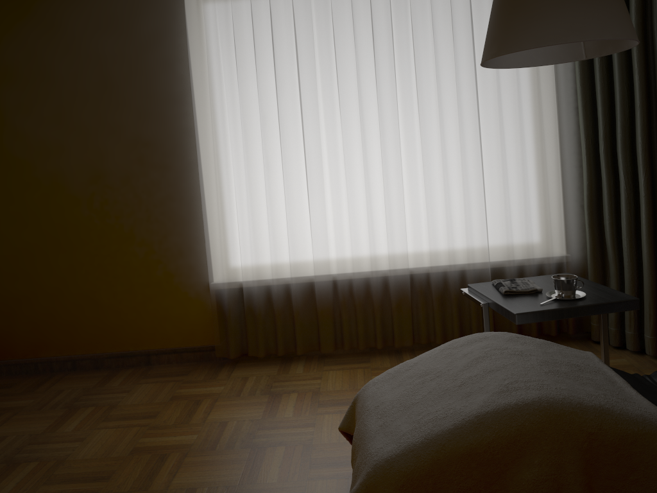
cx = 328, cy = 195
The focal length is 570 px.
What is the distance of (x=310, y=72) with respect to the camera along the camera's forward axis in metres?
3.17

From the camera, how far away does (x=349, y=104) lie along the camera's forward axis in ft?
10.5

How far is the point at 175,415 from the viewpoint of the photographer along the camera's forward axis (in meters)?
2.71

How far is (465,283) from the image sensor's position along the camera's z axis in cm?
326

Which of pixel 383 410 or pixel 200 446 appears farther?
pixel 200 446

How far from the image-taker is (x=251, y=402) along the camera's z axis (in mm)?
2775

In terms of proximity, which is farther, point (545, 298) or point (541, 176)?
point (541, 176)

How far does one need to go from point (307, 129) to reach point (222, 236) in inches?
30.6

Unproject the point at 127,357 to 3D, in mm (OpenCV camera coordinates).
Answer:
(-1222, 986, 3442)

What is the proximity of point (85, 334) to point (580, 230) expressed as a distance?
298cm

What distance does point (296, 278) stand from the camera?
325 cm

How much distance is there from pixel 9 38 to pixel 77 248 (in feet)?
4.25

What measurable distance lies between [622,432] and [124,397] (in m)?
2.45

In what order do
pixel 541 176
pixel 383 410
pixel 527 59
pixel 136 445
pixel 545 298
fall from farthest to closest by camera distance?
pixel 541 176 → pixel 136 445 → pixel 545 298 → pixel 527 59 → pixel 383 410

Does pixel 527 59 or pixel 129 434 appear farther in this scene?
pixel 129 434

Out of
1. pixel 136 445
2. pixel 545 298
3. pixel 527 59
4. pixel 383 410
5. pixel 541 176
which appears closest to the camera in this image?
pixel 383 410

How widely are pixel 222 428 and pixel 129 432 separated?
44 centimetres

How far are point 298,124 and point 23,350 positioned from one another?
2187mm

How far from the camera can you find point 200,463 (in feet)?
7.37

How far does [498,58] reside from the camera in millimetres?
1912

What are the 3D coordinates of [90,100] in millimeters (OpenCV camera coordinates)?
(-1403, -560, 3345)

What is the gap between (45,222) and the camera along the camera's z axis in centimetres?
341

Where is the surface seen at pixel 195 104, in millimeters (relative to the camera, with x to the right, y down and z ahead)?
(-760, -517, 3237)
